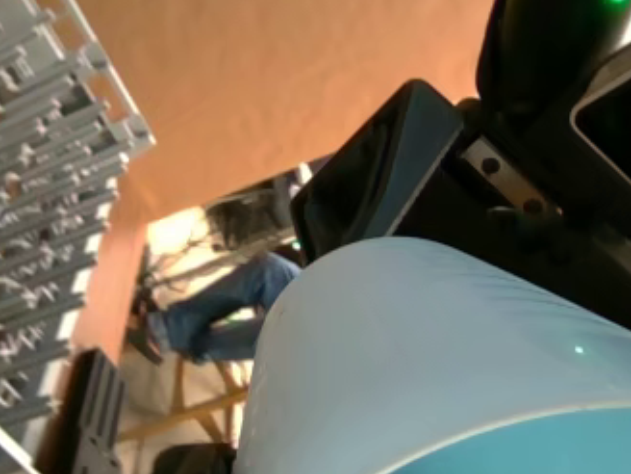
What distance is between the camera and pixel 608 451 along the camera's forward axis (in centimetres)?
10.4

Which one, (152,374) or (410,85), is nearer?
(410,85)

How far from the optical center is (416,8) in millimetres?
796

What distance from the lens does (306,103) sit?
853 millimetres

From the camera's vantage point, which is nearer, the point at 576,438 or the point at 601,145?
the point at 576,438

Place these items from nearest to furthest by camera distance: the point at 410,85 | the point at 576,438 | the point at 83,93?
1. the point at 576,438
2. the point at 410,85
3. the point at 83,93

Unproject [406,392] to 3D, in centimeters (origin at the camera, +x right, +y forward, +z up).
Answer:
(1.0, 6.9, -1.7)

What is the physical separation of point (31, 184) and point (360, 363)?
581 millimetres

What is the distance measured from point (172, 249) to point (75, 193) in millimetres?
2361

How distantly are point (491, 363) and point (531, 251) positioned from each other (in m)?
0.157

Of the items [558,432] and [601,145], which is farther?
[601,145]

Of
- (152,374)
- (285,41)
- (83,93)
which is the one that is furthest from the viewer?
(152,374)

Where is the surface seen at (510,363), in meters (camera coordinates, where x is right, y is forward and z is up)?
(0.020, 0.068, -0.013)

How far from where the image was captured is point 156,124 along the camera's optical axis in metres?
0.841

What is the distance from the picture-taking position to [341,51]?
2.675 feet

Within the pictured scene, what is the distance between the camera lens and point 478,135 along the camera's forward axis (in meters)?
0.221

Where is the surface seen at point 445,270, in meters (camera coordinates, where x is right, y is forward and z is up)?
(0.020, 0.104, -0.005)

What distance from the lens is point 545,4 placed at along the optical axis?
0.242 metres

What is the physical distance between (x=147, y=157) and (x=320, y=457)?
0.849 m

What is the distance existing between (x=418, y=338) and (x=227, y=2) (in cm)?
75.5

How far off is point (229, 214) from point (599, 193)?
337.0 centimetres

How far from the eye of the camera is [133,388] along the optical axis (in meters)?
2.065

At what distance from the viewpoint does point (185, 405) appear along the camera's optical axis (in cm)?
211.7
